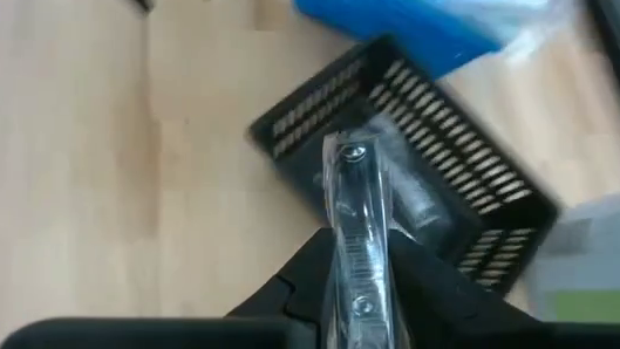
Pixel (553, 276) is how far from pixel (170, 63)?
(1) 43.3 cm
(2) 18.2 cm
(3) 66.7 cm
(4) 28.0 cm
(4)
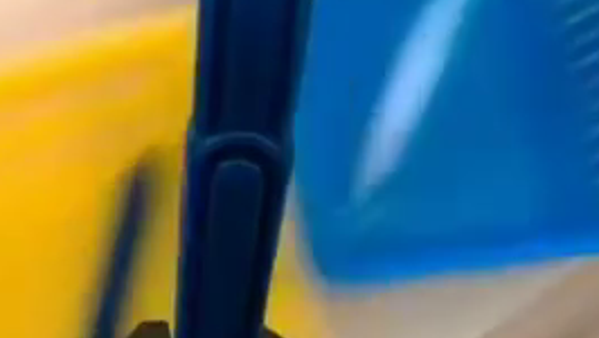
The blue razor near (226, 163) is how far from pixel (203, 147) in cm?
0.3 cm
